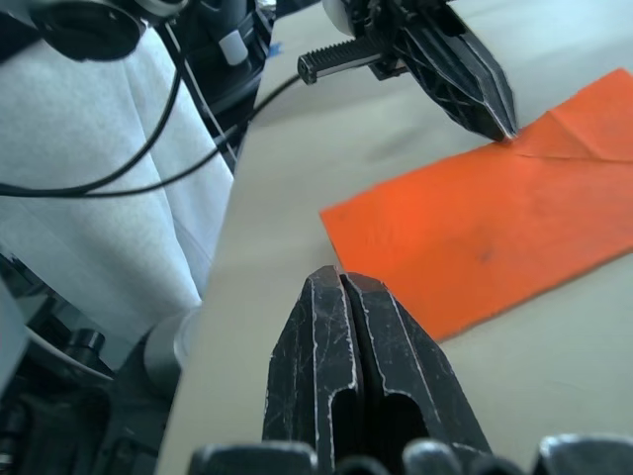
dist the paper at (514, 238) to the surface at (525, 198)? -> about 2.4 cm
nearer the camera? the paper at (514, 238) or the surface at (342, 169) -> the paper at (514, 238)
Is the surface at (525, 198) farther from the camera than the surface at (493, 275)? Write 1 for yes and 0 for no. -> 1
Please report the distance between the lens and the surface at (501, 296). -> about 12.9 cm
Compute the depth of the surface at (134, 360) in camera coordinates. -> about 30.6 cm
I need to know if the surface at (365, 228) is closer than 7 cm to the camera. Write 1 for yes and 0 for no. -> 0
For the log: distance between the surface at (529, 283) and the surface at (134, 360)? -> about 29.3 cm
